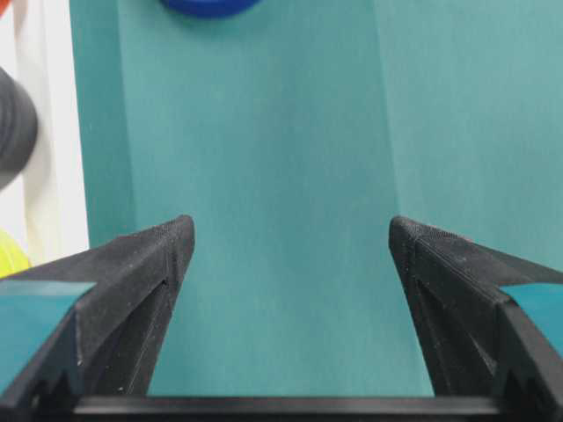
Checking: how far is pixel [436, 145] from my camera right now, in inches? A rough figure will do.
11 in

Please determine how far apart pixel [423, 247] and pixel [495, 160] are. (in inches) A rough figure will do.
6 in

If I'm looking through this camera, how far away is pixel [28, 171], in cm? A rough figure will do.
27 cm

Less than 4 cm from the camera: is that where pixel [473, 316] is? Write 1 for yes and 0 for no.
0

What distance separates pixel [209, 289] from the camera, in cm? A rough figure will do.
26 cm

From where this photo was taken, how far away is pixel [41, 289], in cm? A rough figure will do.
10 cm

